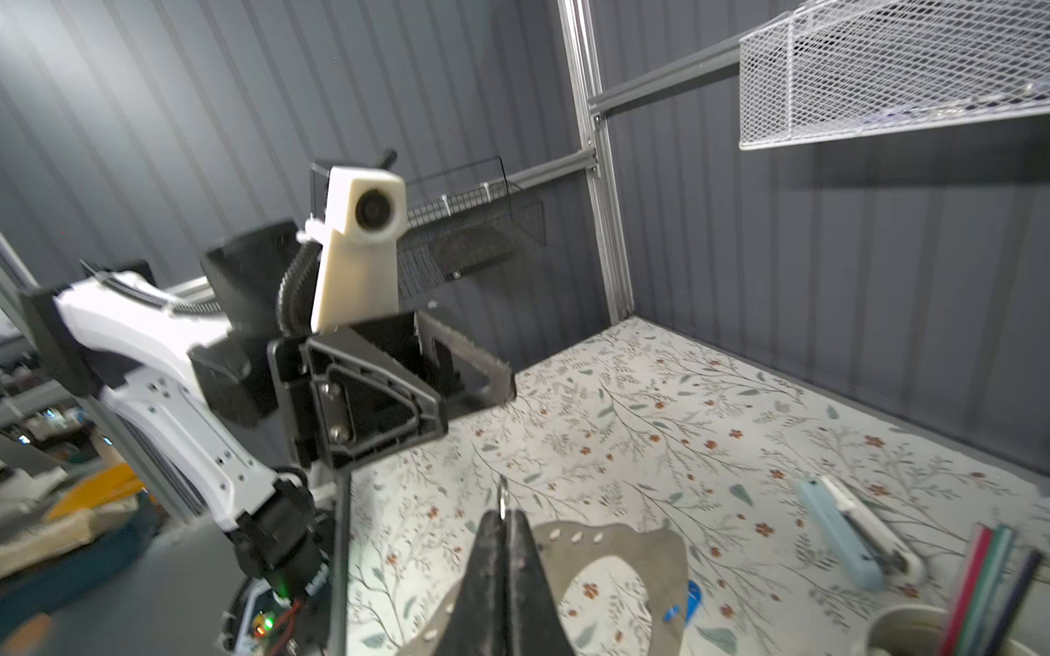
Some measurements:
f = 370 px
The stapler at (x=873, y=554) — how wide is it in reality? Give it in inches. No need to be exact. 2 inches, roughly.
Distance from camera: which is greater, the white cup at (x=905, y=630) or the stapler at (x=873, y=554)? Probably the stapler.
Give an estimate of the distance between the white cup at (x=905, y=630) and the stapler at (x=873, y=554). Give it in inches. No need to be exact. ~5 inches
